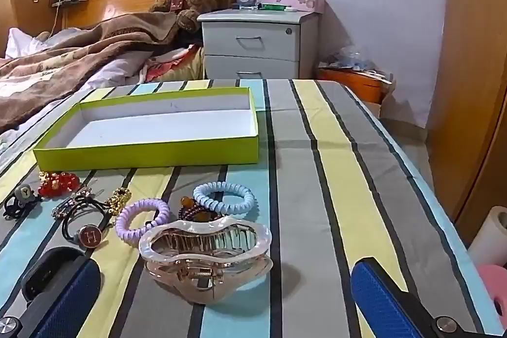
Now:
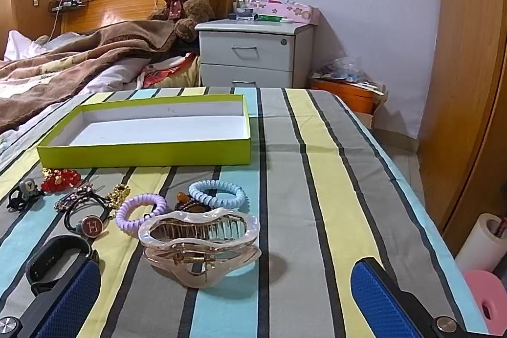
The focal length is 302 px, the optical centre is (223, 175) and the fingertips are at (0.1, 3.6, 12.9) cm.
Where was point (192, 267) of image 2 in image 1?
[197, 283]
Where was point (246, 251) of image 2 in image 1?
[257, 263]
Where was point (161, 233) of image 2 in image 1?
[164, 243]
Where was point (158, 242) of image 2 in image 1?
[160, 257]
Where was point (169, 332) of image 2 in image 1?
out of view
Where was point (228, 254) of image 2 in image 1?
[237, 268]
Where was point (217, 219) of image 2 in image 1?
[224, 229]
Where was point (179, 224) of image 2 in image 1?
[183, 234]
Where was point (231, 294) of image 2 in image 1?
[240, 311]
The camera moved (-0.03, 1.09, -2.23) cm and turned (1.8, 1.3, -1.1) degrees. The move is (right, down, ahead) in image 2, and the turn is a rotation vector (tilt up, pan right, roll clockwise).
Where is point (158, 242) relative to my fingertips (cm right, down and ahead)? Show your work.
Match in image 1: (160, 257)
Lens distortion: small
Without the rotation = (160, 257) rotated by (-1.8, -1.3, 1.1) degrees = (151, 266)
Parallax in y = 266 - 242 = 24 px
Pixels from centre = 266 - 175 = 91 px
Depth = (focal length * move down - pixels from centre * move ahead) / parallax = (302 * 1.09 - 91 * (-2.23)) / 24 = (329.18 - (-202.93)) / 24 = 532.11 / 24 = 22.2 cm
Right of the camera ~ -5.0 cm
Down from the camera ~ 5.1 cm
Offset = (right, down, depth) - fingertips = (-5.0, 5.1, 22.2) - (0.1, 3.6, 12.9) = (-5.1, 1.5, 9.3) cm
Between the fingers? no
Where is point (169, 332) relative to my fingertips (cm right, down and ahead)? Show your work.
Match in image 1: out of view, so can't triangulate
Depth by eye ~ 18.0 cm
Right of the camera ~ -3.6 cm
Down from the camera ~ 10.5 cm
Offset = (right, down, depth) - fingertips = (-3.6, 10.5, 18.0) - (0.1, 3.6, 12.9) = (-3.7, 6.9, 5.1) cm
Between the fingers? no
